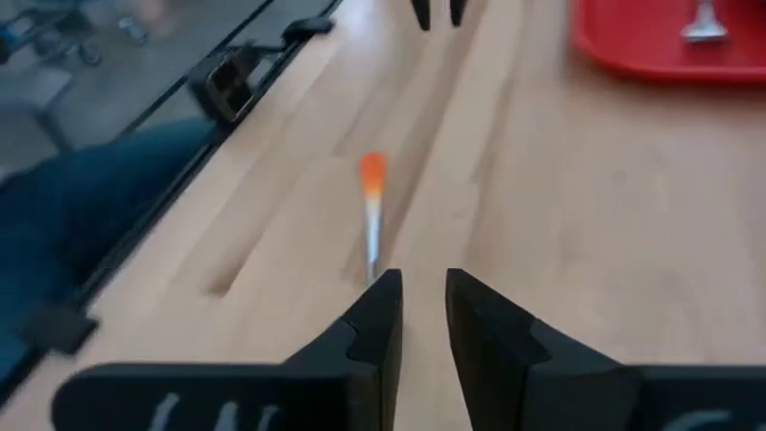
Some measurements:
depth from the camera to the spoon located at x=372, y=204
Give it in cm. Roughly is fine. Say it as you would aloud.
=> Twenty-six centimetres.
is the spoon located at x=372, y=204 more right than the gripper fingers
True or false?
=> False.
